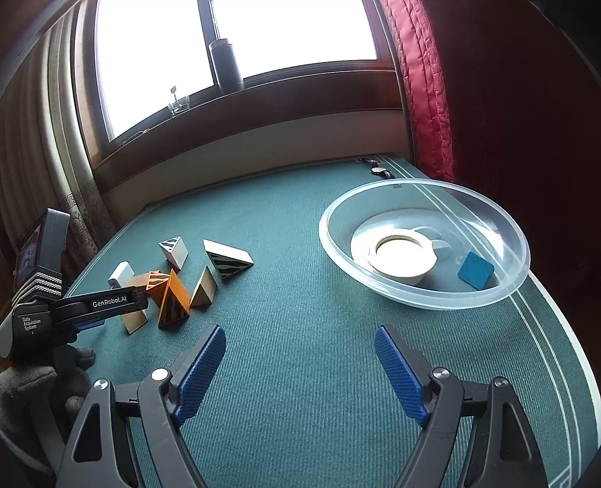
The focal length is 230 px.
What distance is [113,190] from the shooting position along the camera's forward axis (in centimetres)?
59.6

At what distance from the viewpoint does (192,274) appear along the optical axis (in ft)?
0.887

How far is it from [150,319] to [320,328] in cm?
19.2

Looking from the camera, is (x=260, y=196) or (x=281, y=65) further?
(x=281, y=65)

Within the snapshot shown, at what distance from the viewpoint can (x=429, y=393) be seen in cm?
6.3

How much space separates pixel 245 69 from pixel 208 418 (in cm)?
80.0

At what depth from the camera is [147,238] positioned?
41.0 cm

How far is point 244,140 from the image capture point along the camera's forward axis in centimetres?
53.7

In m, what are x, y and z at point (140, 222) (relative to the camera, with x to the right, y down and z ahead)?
(-0.445, -0.114, 0.513)

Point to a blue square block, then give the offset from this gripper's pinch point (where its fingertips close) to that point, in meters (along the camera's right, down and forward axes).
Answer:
(475, 275), offset (0.159, -0.026, 0.042)

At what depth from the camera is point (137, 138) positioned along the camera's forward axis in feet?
1.639

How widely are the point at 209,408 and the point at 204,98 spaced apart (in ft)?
2.393

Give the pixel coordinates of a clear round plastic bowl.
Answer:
[425, 300]

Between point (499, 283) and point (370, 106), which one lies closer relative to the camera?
point (499, 283)

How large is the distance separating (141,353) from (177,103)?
67.8cm

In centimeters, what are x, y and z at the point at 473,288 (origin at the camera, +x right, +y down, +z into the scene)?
(15.7, 2.3, 17.0)

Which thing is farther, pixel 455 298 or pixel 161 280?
pixel 161 280

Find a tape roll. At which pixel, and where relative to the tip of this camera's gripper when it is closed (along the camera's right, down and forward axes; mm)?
(400,259), offset (84, -41, 61)

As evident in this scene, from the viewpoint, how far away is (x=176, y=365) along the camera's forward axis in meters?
0.075

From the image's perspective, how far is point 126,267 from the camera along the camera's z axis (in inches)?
10.96
